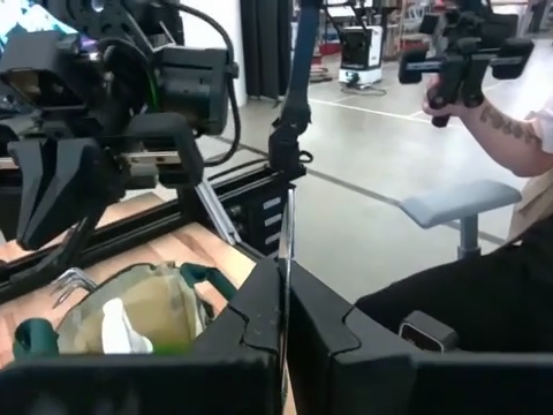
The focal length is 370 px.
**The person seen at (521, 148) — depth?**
791 mm

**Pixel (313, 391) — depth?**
72 mm

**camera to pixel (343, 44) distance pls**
5497 mm

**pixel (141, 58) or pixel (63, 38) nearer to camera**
pixel (63, 38)

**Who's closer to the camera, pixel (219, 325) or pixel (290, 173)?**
pixel (219, 325)

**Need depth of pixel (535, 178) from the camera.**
880 mm

